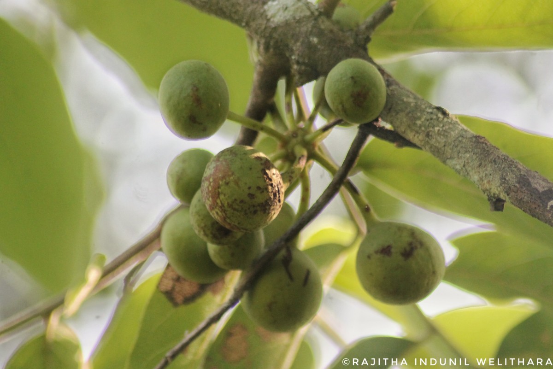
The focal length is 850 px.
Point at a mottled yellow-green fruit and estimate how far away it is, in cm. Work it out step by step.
Location: (399, 263)
Opposite edges: (357, 253), (443, 273)
Apparent size = sqrt((443 - 357)^2 + (273 - 253)^2) = 88 px
Physical size: about 2.5 cm
Depth = focal length * physical size / apparent size = 850 * 2.5 / 88 = 24.1 cm
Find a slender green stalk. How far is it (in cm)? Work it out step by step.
Location: (255, 125)
Opposite edges: (227, 114), (285, 138)
Apparent size = sqrt((285 - 227)^2 + (138 - 114)^2) = 63 px
Physical size: about 1.8 cm
Depth = focal length * physical size / apparent size = 850 * 1.8 / 63 = 24.3 cm
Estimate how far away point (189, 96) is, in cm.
21.6
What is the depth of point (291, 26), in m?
0.227
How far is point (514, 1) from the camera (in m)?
0.254
